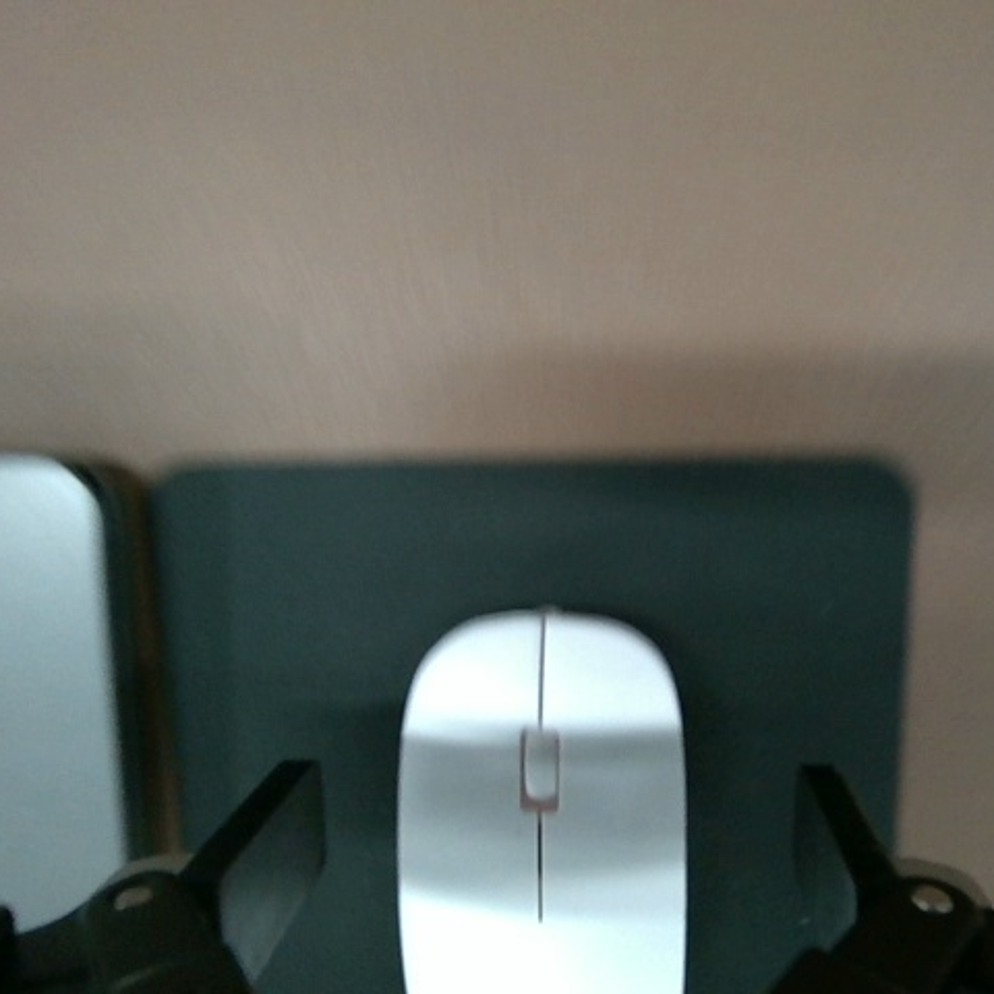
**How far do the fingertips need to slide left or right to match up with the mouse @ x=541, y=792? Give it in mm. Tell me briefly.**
Best guess: 3 mm to the left.

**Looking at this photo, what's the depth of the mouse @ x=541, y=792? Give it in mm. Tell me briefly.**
Around 155 mm.

